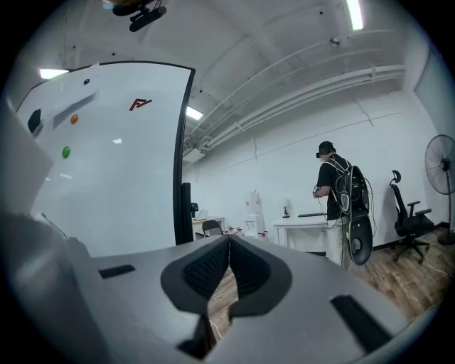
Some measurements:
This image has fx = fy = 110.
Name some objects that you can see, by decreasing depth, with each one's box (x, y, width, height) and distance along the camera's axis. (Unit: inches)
black office chair: [202, 220, 21, 17]; 96.1 in
white table: [273, 215, 54, 32]; 57.1 in

